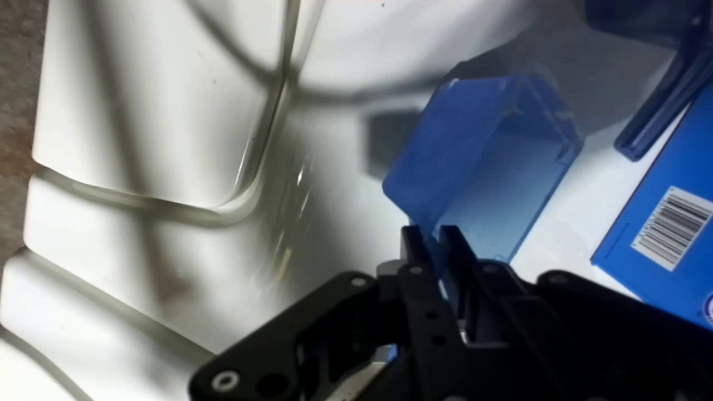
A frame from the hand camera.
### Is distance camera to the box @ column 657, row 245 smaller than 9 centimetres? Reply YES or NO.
NO

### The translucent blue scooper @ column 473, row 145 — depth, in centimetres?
15.6 centimetres

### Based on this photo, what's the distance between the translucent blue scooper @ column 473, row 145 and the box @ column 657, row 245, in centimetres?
14.6 centimetres

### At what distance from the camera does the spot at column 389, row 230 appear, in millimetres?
226 millimetres

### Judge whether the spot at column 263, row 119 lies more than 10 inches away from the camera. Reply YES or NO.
NO

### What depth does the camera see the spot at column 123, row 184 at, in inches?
8.8 inches

